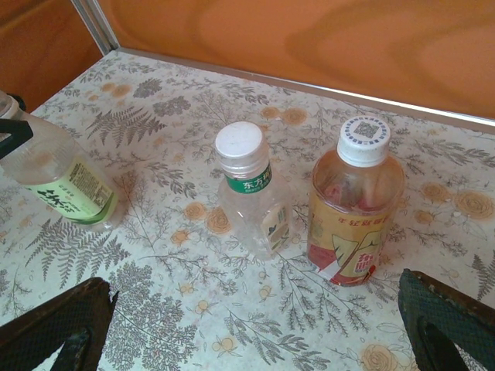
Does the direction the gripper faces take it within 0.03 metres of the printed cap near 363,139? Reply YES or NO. NO
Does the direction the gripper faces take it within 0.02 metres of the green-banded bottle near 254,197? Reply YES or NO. NO
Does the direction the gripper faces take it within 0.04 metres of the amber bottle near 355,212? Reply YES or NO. NO
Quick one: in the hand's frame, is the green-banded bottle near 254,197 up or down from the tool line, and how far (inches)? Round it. It's 2 inches down in the gripper's frame.
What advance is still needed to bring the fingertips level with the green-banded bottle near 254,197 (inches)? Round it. Roughly 6 inches.
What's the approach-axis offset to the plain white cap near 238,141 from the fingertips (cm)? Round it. 14 centimetres more.
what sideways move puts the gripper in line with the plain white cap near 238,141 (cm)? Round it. Maybe 1 centimetre to the left.
